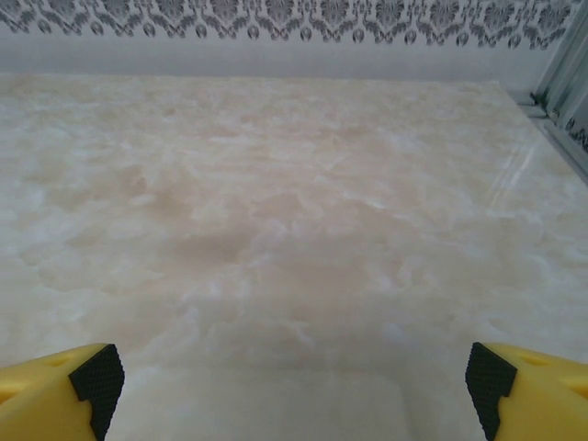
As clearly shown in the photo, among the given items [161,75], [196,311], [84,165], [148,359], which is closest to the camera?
[148,359]

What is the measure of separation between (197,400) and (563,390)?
157 mm

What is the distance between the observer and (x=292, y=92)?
1.312 feet

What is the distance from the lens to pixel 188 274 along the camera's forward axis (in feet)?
0.75

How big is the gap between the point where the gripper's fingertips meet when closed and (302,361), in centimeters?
10.4

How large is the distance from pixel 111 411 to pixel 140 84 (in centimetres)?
39.5

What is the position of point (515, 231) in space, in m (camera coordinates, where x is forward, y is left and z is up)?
(0.261, -0.162, -0.005)

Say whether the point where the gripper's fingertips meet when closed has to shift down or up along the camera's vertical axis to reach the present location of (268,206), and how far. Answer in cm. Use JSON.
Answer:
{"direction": "up", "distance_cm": 4.9}

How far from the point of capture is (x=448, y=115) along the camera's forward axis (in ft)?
1.24

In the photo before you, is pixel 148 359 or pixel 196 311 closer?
pixel 148 359

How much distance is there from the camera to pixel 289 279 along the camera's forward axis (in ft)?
0.74

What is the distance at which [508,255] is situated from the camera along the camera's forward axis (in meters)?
0.25

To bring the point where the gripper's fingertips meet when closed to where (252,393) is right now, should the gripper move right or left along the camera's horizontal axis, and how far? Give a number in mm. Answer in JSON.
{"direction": "left", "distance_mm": 21}

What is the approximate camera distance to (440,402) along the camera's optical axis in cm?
17.8

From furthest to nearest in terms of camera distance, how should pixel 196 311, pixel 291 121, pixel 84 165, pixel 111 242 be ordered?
pixel 291 121, pixel 84 165, pixel 111 242, pixel 196 311

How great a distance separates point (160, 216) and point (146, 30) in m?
0.27

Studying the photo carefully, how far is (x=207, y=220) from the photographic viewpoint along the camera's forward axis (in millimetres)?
261

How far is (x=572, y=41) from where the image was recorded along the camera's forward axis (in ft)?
1.34

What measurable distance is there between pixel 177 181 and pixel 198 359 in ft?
0.50

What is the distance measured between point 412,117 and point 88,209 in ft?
1.01

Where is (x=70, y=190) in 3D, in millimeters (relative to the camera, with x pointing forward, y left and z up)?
(279, 174, 26)

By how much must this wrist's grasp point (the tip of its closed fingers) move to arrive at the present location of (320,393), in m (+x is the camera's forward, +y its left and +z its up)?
(0.086, -0.012, -0.049)

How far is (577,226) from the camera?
0.27 m

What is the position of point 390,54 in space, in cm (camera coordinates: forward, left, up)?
(42.8, -11.4, 20.2)

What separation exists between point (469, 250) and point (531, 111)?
0.913ft

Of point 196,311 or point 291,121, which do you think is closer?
point 196,311

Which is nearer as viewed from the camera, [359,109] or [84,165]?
[84,165]
